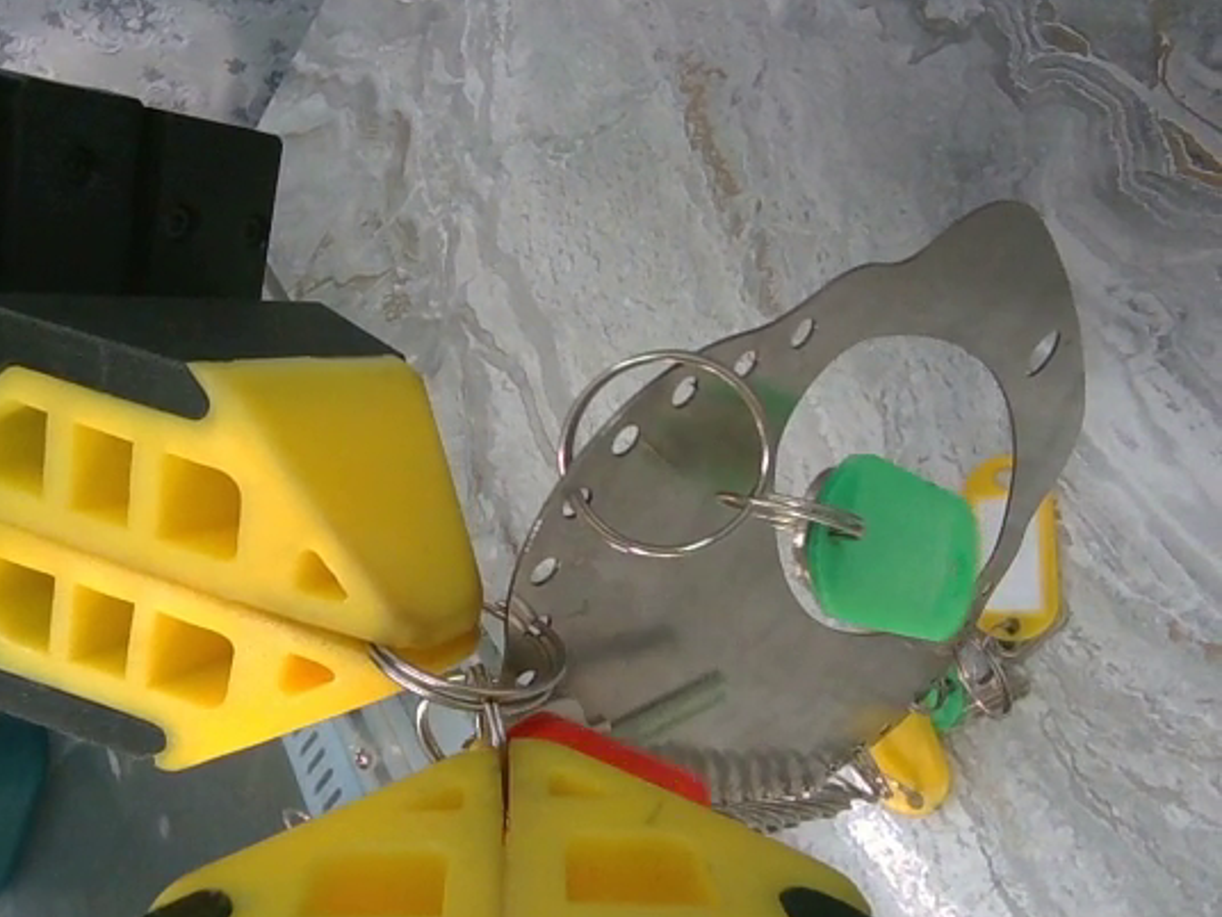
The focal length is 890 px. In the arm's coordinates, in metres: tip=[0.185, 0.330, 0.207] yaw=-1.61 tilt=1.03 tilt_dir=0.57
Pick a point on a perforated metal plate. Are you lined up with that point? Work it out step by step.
Perforated metal plate: at (717, 614)
Going straight down, the gripper lands at: (1023, 769)
Offset right in the image ~ -0.003 m
Offset up in the image ~ 0.025 m
Image right, in the arm's axes = (cos(yaw), sin(yaw)) = (cos(-1.61), sin(-1.61)) = (-0.039, -0.999)
Image up, in the arm's axes = (-sin(yaw), cos(yaw)) = (0.999, -0.039)
Move = offset right * image right + offset up * image up = -0.003 * (-0.039, -0.999) + 0.025 * (0.999, -0.039) = (0.025, 0.002) m
Goal = tip + move = (0.185, 0.330) + (0.025, 0.002) = (0.210, 0.332) m
Distance to move = sqrt(0.025**2 + 0.002**2) = 0.025 m
Lined up (within 0.02 m)? 0.025 >= 0.02, so no
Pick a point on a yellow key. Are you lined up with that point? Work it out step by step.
Yellow key: at (1013, 557)
Going straight down, the gripper lands at: (1023, 769)
Offset right in the image ~ 0.009 m
Offset up in the image ~ 0.051 m
Image right, in the arm's axes = (cos(yaw), sin(yaw)) = (cos(-1.61), sin(-1.61)) = (-0.039, -0.999)
Image up, in the arm's axes = (-sin(yaw), cos(yaw)) = (0.999, -0.039)
Move = offset right * image right + offset up * image up = 0.009 * (-0.039, -0.999) + 0.051 * (0.999, -0.039) = (0.051, -0.011) m
Goal = tip + move = (0.185, 0.330) + (0.051, -0.011) = (0.236, 0.319) m
Distance to move = sqrt(0.051**2 + (-0.011)**2) = 0.052 m
Lined up (within 0.02 m)? 0.052 >= 0.02, so no
